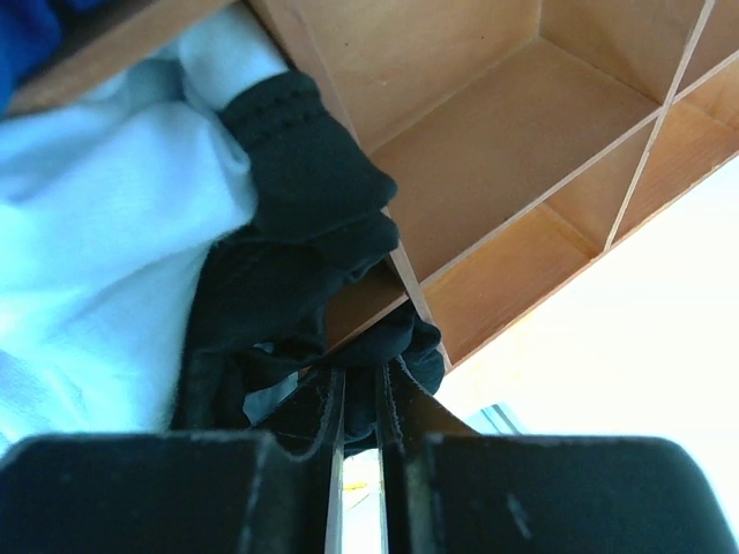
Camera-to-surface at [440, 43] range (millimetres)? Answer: 111mm or so.
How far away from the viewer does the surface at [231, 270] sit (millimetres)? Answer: Somewhere near 77mm.
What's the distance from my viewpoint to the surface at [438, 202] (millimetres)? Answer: 120mm from the camera.
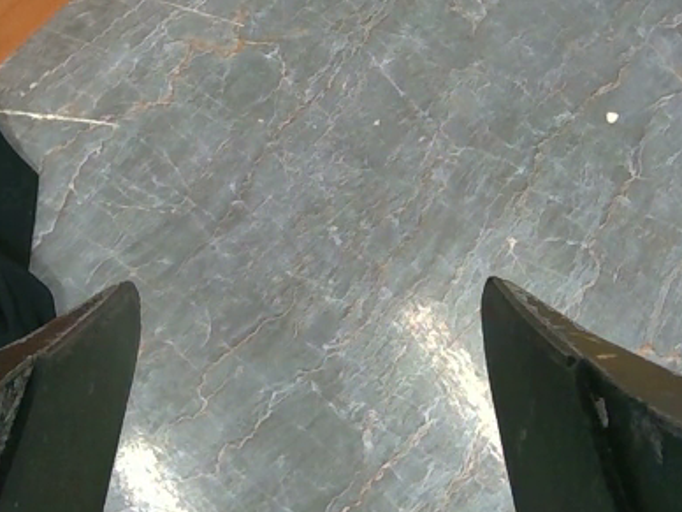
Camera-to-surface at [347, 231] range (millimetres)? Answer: 359mm or so.
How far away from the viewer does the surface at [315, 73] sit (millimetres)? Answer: Somewhere near 374mm.
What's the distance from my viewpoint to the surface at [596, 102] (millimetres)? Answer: 392mm from the camera.
